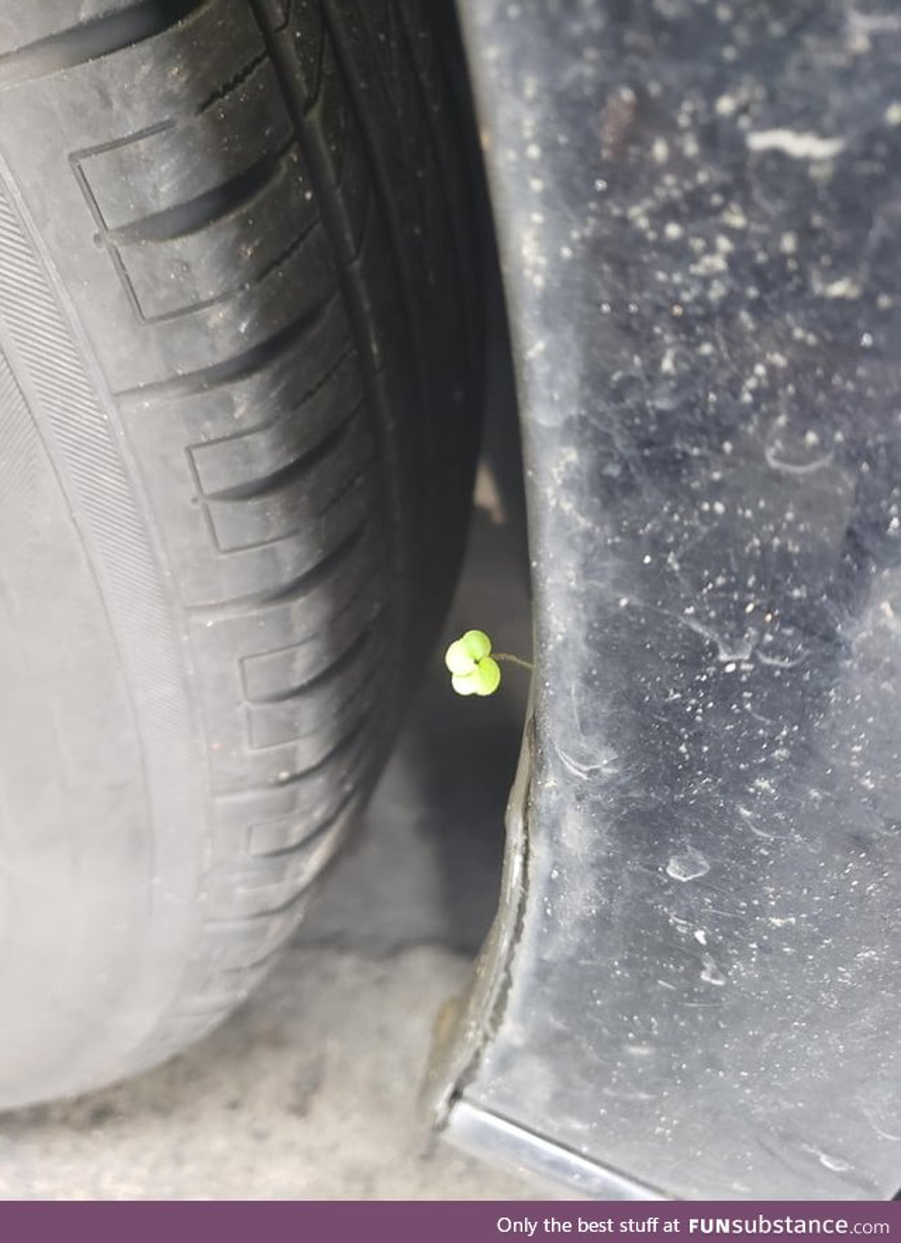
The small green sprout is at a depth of 36 cm.
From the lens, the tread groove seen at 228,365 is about 35 cm away.
